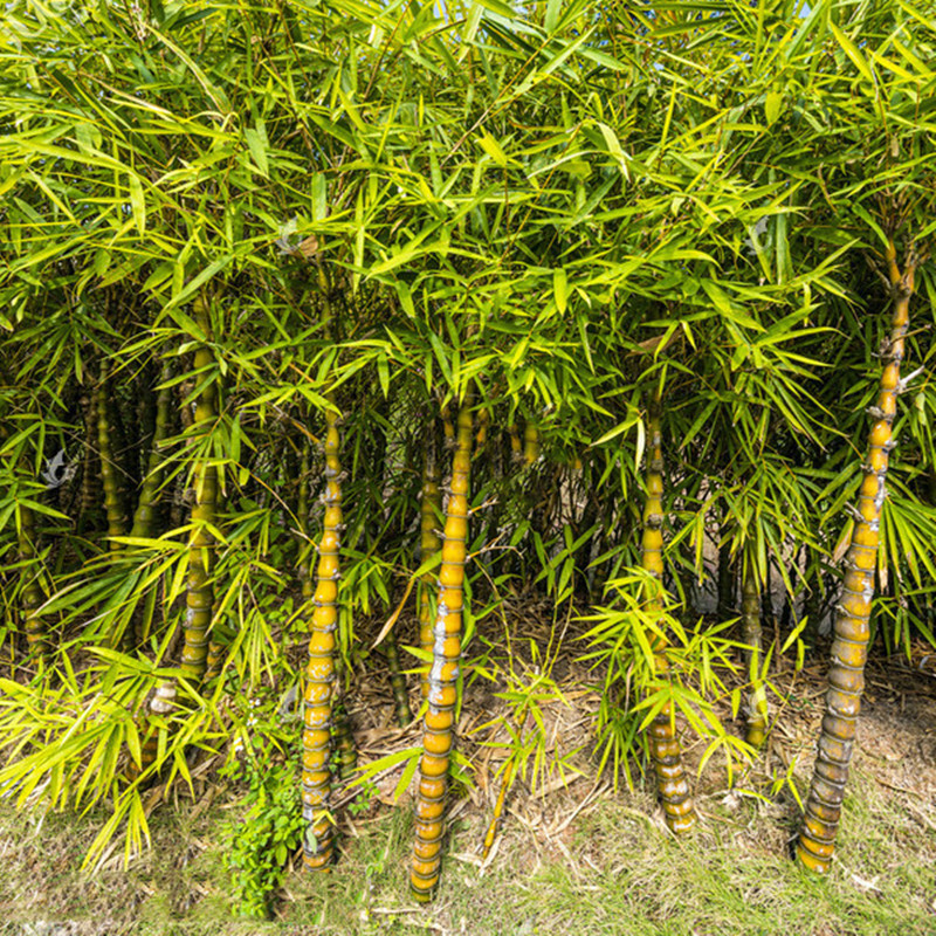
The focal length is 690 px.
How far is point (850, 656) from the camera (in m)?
1.557
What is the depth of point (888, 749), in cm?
188.5
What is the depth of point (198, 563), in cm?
172.8
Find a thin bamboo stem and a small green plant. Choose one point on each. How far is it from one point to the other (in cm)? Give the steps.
Thin bamboo stem: pixel (323, 665), depth ≈ 160.2 cm
Small green plant: pixel (263, 831), depth ≈ 170.1 cm
Difference in the image plane ≈ 47.0 cm
Depth difference = 170.1 − 160.2 = 9.9 cm
Distance = √(difference in the image plane² + depth difference²) = √(47.0² + 9.9²) = 48.0 cm
